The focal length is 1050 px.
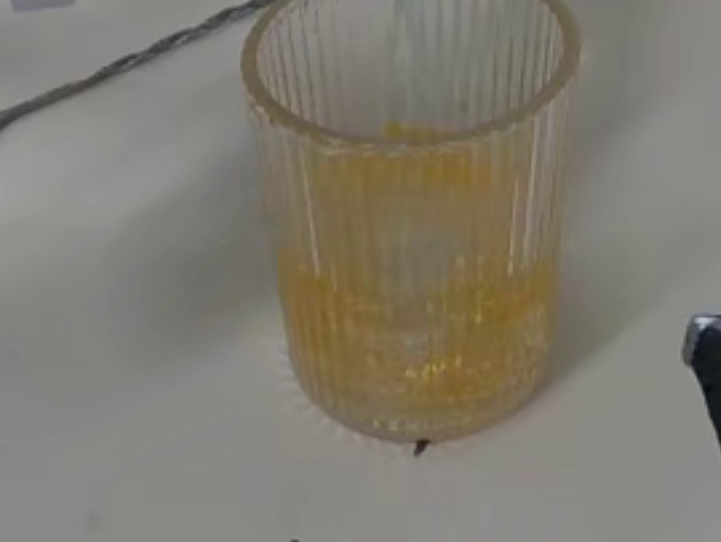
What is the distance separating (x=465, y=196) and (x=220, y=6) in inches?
8.16

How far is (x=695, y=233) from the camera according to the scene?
0.969 feet

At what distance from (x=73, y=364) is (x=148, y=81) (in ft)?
0.415

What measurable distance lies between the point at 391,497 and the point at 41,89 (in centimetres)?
20.7

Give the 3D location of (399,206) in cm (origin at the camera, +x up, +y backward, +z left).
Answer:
(1.3, -21.9, -0.7)

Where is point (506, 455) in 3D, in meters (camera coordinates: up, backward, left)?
(-0.043, -0.248, -0.033)

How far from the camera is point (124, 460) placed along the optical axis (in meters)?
0.252

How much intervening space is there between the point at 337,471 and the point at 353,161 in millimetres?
79

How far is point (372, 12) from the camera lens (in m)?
0.243

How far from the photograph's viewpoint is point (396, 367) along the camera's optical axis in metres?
0.244

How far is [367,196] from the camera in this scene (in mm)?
218

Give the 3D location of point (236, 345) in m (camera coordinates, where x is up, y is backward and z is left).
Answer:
(-0.020, -0.276, 0.034)

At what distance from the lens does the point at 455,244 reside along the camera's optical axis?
0.227 m

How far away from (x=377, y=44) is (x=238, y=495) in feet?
0.362

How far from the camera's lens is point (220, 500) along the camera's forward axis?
0.800 ft

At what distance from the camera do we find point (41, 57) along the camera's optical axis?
0.378 metres

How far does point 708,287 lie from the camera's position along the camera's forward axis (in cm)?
28.0
